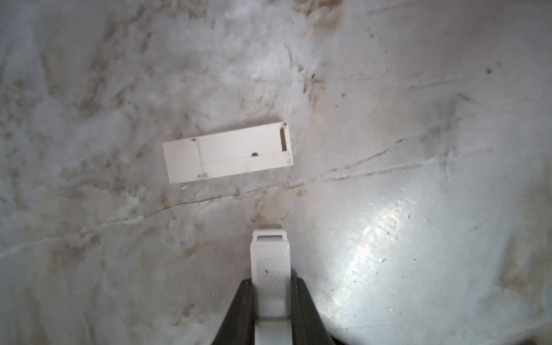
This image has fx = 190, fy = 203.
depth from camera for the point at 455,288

8.7 cm

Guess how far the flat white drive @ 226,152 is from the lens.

8.0 cm

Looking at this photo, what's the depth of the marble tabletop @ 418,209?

8.4 cm

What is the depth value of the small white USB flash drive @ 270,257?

8.3 cm

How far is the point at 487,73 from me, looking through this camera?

7.7 cm

